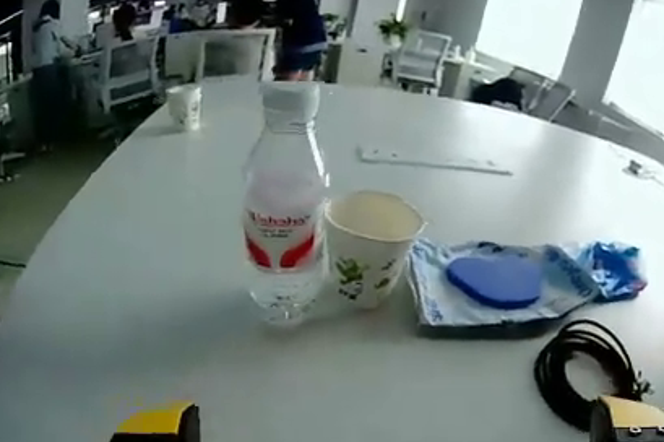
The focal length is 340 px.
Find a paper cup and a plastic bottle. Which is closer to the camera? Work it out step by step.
Paper cup: at (362, 242), depth ≈ 23.3 cm
Plastic bottle: at (288, 181), depth ≈ 18.6 cm
Depths: 18.6 < 23.3
Closer: plastic bottle
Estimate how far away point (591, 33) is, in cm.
206.1
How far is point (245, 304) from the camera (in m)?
0.268
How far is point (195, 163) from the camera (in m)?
0.444
